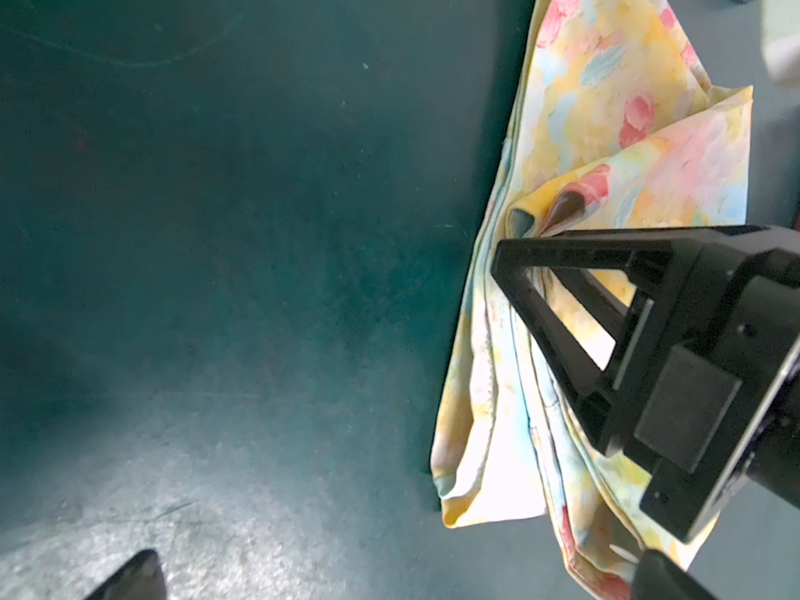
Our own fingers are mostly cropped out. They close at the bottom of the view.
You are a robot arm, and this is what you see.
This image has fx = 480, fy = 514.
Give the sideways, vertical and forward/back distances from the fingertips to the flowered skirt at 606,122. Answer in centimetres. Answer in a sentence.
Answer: The move that takes the tool tip to the flowered skirt at 606,122, in its own frame, is 9.5 cm right, 6.3 cm up and 16.9 cm forward.
